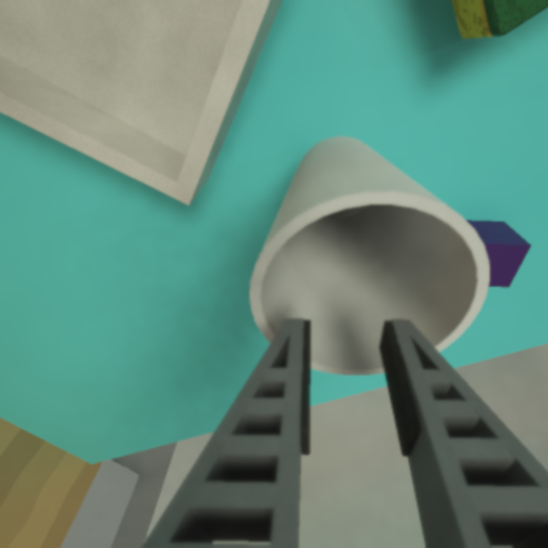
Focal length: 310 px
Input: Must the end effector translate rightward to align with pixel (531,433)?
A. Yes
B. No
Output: A
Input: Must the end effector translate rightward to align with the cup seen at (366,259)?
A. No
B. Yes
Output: B
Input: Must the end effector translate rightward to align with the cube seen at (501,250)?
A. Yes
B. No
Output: A
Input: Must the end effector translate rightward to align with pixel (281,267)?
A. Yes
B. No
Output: B
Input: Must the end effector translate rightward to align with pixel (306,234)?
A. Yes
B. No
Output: B
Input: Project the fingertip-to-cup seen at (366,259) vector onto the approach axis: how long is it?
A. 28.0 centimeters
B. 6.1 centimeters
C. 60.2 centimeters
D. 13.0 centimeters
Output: B
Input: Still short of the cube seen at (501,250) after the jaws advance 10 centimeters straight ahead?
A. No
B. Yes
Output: A
